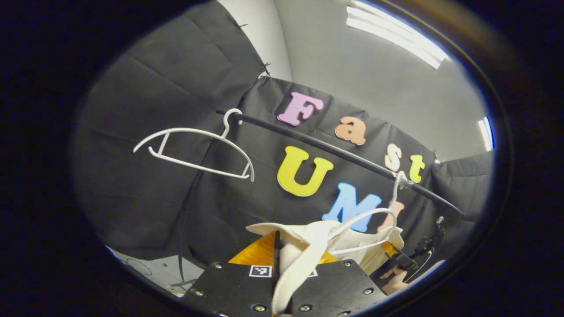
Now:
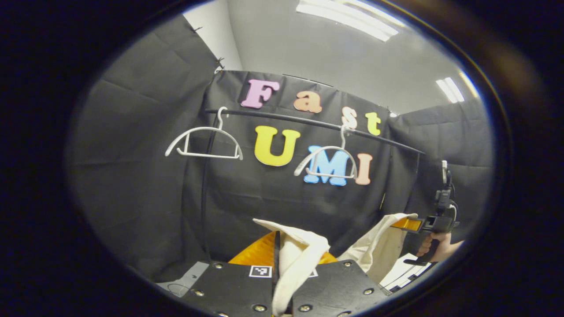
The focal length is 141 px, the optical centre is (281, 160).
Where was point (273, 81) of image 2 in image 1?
[317, 98]
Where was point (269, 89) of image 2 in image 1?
[311, 106]
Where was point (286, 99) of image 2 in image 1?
[327, 121]
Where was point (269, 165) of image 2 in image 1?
[288, 192]
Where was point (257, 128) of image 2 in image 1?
[287, 148]
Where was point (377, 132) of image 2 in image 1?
[418, 179]
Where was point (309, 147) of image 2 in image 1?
[340, 183]
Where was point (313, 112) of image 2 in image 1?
[355, 143]
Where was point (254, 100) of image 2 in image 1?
[292, 115]
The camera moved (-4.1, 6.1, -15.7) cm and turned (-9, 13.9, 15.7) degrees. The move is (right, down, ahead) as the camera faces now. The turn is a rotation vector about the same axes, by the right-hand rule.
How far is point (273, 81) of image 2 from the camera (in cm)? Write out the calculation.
In image 1: (317, 98)
Lens distortion: too large to triangulate
Depth by eye ≈ 115.9 cm
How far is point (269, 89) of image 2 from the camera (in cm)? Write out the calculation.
In image 1: (311, 106)
Lens distortion: too large to triangulate
Depth by eye ≈ 114.6 cm
